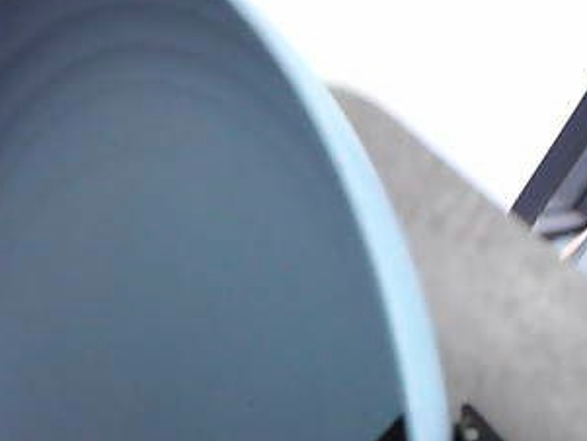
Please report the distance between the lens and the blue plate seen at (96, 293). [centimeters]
20.8
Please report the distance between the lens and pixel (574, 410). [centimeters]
63.5
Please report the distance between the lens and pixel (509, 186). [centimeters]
155.0
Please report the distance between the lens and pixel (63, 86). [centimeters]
21.0
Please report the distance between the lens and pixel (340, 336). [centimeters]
15.8
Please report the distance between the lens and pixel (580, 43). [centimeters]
134.3
